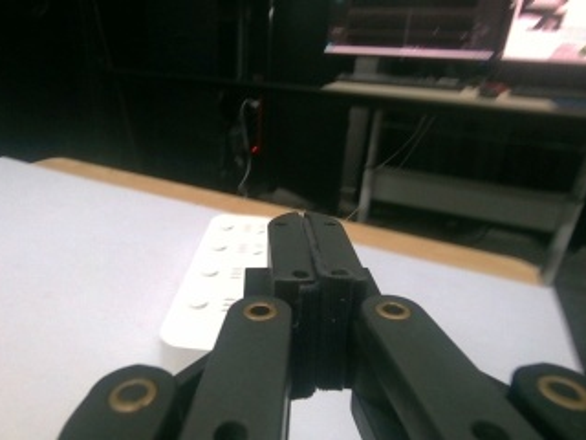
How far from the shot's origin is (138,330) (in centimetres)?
29.0

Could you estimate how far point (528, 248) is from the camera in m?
1.942

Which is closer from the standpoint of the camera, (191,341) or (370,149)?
(191,341)

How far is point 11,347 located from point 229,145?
6.573 ft

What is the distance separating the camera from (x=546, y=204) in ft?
5.564

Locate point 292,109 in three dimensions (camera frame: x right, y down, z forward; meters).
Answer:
(-0.009, -0.630, 2.270)

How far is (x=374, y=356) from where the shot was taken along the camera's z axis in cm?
6.5

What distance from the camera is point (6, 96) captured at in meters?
1.275

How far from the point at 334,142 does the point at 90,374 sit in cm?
208.2

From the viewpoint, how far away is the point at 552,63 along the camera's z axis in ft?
4.821

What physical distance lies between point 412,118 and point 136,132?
133.1 centimetres

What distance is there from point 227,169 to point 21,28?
1168 millimetres

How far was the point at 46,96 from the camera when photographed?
1385 mm

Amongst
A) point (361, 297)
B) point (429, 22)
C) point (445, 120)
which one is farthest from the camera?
point (445, 120)

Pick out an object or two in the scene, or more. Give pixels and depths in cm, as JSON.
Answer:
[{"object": "power strip", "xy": [224, 275], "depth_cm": 31.6}]

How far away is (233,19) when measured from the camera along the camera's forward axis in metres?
2.040

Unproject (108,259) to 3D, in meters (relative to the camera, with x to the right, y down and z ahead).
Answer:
(-0.182, 0.039, 0.379)

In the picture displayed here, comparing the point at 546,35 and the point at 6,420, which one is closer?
the point at 6,420
